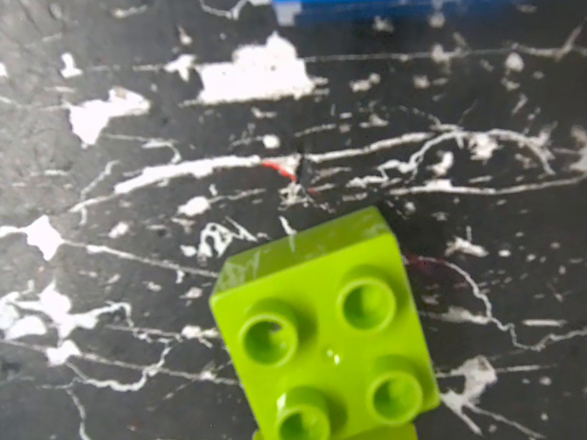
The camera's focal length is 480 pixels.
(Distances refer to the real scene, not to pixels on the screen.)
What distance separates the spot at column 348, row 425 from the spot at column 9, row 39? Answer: 3.3 inches
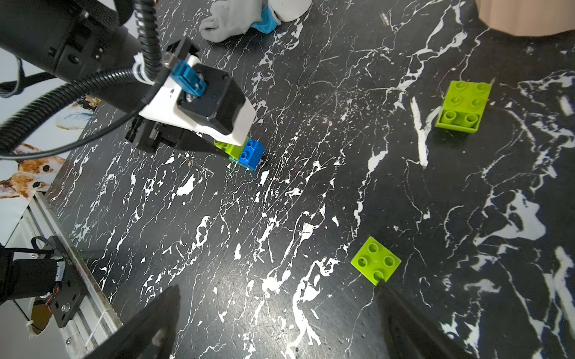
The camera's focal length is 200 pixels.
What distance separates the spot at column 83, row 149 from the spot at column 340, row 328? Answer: 27.6 inches
